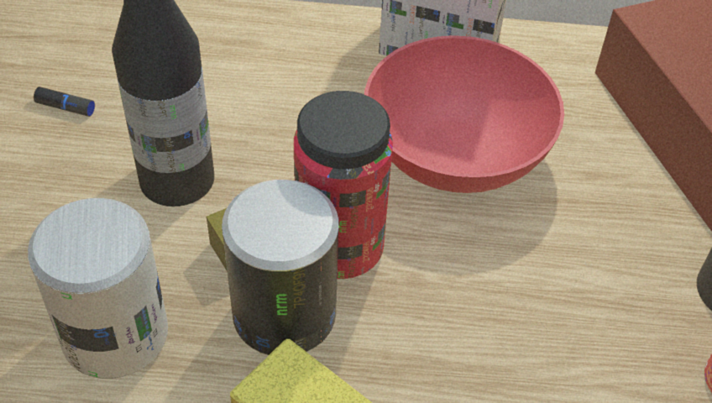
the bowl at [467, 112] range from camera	841 mm
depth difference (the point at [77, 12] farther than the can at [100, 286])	325 mm
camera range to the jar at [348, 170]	641 mm
